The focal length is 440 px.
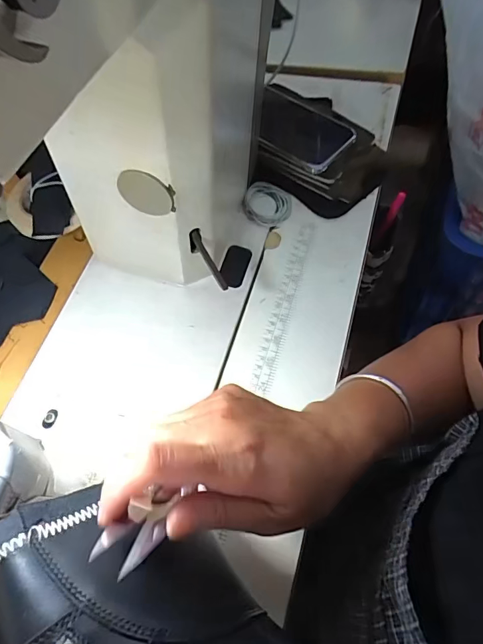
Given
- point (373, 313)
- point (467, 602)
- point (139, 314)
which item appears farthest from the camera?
point (373, 313)

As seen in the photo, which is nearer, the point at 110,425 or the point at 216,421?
the point at 216,421

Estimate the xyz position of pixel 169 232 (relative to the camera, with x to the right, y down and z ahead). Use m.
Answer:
(-0.065, -0.080, 0.396)

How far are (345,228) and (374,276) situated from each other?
0.307 ft

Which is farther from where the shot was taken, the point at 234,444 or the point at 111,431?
the point at 111,431

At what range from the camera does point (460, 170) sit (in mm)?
600

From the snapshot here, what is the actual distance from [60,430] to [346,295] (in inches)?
12.10

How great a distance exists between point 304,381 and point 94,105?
285mm

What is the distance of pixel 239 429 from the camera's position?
0.23 metres

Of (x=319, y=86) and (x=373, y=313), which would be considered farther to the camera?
(x=373, y=313)

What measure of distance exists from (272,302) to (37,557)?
1.041 ft

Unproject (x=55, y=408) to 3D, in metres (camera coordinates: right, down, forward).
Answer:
(-0.172, 0.080, 0.404)

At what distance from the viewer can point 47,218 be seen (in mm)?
477

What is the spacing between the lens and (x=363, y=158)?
20.96 inches

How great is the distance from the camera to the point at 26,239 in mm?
501

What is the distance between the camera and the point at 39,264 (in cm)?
48.4

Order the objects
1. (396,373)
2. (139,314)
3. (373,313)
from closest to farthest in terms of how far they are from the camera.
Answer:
(396,373), (139,314), (373,313)

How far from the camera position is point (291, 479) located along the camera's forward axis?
0.22 m

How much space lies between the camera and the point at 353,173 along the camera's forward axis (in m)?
0.52

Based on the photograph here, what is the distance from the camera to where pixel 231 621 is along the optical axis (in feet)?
0.72

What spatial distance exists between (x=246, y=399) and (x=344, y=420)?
0.216 feet

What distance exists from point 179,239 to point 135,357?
4.75 inches

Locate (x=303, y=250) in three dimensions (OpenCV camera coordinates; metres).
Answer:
(0.070, -0.080, 0.490)
